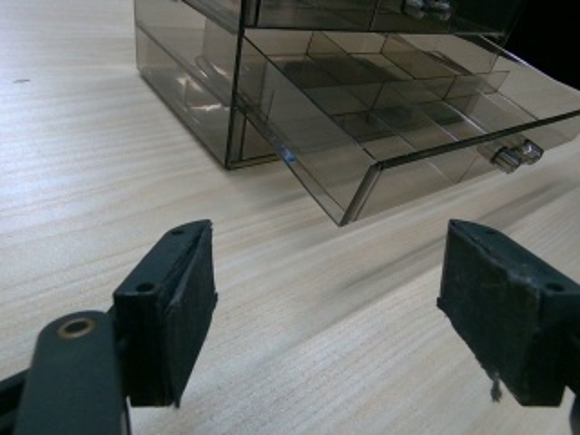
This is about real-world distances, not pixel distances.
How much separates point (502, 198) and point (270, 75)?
18.3 cm

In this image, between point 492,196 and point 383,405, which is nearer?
point 383,405

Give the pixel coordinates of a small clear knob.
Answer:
(510, 156)

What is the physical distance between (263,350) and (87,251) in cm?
8.8

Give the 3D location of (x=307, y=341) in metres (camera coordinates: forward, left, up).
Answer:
(0.159, -0.007, -0.050)

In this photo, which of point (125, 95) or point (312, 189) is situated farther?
point (125, 95)

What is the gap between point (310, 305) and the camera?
0.173 metres

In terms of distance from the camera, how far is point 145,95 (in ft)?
0.938

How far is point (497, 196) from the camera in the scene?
0.875ft

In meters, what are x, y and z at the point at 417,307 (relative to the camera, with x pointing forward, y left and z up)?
(0.185, -0.061, -0.042)

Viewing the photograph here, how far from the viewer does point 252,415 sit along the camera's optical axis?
133 millimetres

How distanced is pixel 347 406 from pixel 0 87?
0.280 meters

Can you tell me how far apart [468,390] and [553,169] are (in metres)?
0.247

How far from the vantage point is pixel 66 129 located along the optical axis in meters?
0.236

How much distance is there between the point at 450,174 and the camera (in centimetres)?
20.7

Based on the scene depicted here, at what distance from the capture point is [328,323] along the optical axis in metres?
0.168

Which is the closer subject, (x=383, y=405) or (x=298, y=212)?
(x=383, y=405)

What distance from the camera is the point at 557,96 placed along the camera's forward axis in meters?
0.294
